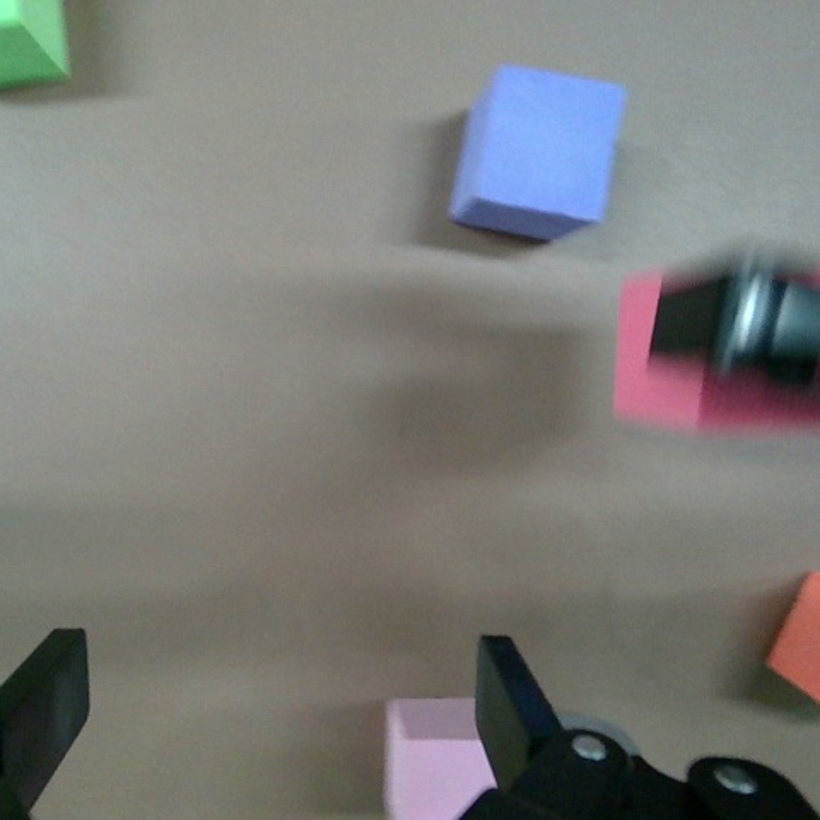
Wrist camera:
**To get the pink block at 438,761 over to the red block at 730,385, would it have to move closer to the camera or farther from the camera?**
Closer

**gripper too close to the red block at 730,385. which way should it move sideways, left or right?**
Left

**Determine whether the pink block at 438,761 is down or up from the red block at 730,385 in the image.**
Down

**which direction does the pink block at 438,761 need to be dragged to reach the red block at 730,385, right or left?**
Right

